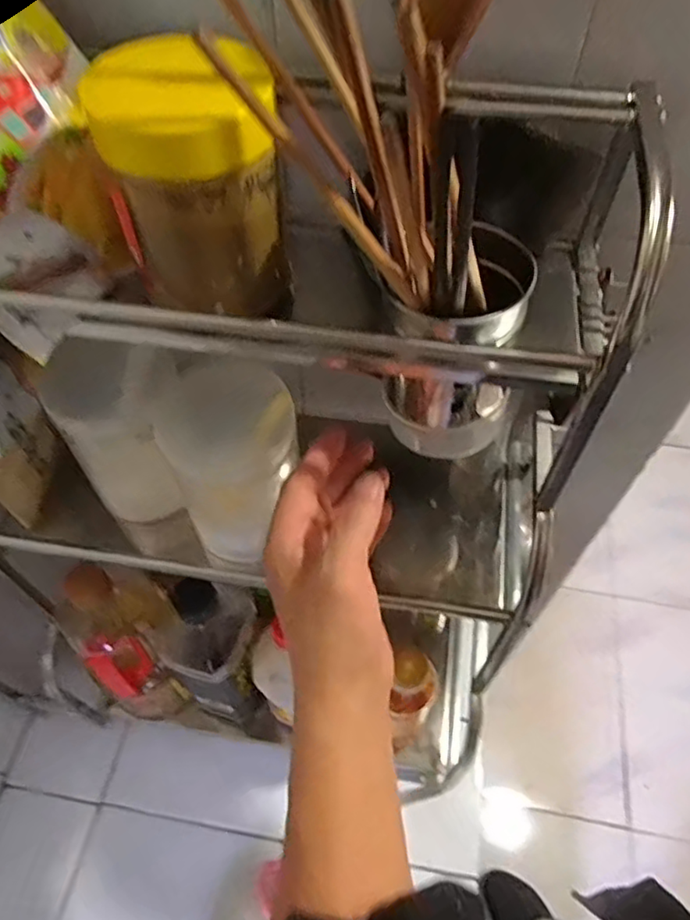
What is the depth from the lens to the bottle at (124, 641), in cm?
58.8
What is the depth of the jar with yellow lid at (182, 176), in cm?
28.6
